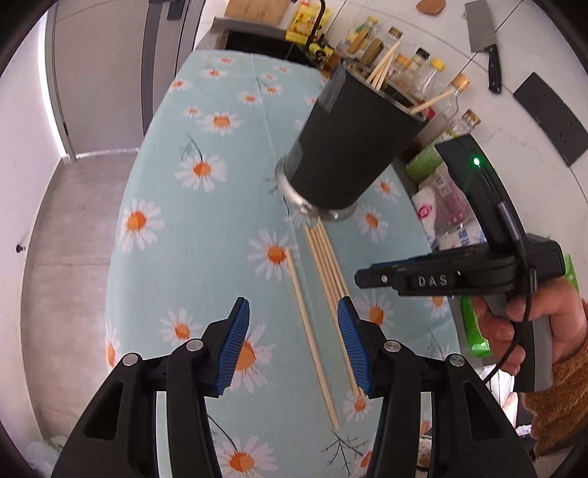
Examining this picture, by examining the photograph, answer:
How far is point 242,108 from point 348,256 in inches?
11.53

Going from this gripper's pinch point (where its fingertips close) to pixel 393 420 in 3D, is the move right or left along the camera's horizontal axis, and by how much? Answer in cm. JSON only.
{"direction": "right", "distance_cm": 2.7}

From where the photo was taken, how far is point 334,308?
0.741ft

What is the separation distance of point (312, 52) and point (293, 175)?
2.641ft

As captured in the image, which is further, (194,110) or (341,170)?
(194,110)

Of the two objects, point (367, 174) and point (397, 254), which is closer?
point (367, 174)

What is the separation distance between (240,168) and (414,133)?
0.201 m

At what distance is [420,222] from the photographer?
1.170 ft

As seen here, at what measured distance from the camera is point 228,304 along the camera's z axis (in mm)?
191

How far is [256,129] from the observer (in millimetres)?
310

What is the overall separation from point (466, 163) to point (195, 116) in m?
0.342

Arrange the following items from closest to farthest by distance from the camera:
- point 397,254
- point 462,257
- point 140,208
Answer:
1. point 462,257
2. point 140,208
3. point 397,254

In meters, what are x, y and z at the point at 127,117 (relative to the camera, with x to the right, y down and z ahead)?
(-0.996, -0.761, 0.906)

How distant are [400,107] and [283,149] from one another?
196 millimetres

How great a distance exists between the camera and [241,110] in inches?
12.67

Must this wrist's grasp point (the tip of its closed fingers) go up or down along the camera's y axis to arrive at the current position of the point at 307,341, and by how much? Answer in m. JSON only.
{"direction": "down", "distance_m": 0.055}

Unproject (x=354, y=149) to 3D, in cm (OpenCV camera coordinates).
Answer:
(5.5, -9.0, 19.1)

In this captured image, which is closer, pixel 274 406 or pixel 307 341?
pixel 274 406

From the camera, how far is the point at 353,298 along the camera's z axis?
0.794 feet

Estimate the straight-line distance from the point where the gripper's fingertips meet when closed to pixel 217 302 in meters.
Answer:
0.091

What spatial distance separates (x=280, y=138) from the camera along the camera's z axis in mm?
318

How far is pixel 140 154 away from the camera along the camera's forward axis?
0.721 ft

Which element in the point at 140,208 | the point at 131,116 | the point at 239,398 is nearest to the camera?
the point at 239,398

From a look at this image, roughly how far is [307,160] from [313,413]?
25.4 cm

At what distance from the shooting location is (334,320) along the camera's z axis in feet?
0.726

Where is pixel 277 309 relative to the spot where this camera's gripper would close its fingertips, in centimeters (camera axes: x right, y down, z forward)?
(-1.6, 2.4, 7.5)

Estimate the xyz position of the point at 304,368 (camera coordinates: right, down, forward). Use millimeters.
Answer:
(9, 113, 189)
